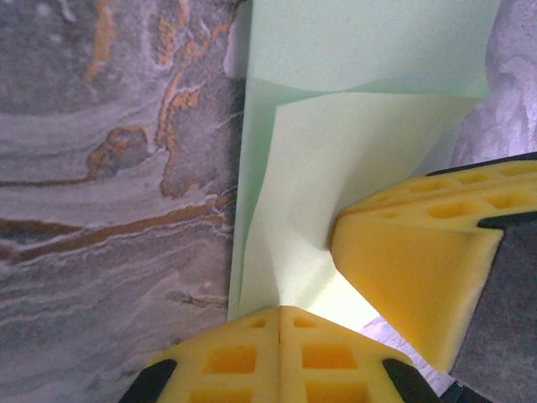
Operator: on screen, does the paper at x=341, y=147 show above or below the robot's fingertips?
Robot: above
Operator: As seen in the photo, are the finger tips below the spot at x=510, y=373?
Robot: no
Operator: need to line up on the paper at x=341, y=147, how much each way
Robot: right 16 millimeters and up 49 millimeters
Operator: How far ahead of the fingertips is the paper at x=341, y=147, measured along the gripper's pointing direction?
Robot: about 11 millimeters
